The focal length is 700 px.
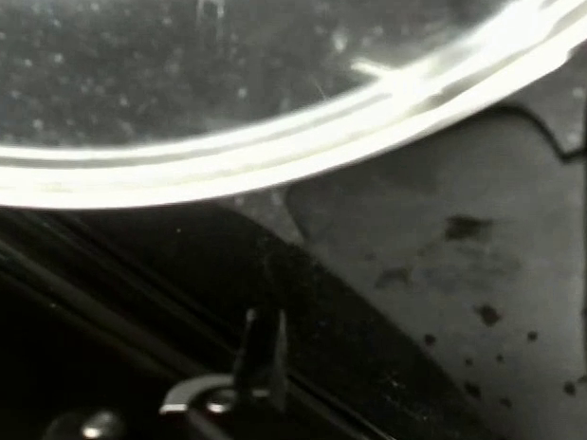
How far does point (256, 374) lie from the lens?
0.125 metres

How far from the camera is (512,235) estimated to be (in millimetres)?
214

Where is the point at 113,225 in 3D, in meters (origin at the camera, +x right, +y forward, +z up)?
(-0.063, 0.250, -0.002)

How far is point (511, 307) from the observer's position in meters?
0.238

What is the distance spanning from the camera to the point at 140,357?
276mm

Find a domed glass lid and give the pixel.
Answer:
[112, 46]

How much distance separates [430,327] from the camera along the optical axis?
10.03 inches

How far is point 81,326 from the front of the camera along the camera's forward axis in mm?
270

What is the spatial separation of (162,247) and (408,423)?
139 millimetres

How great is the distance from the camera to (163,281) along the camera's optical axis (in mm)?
268

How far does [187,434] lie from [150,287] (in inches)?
6.47

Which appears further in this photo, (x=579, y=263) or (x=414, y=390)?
(x=414, y=390)

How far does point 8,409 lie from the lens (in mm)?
253

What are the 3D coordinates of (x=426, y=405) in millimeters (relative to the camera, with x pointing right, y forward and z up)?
(57, 293, -80)

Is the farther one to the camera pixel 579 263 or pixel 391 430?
pixel 391 430

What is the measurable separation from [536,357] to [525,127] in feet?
0.351

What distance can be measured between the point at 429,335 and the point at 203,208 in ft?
0.319

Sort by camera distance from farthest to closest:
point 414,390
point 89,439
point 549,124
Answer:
point 414,390
point 549,124
point 89,439
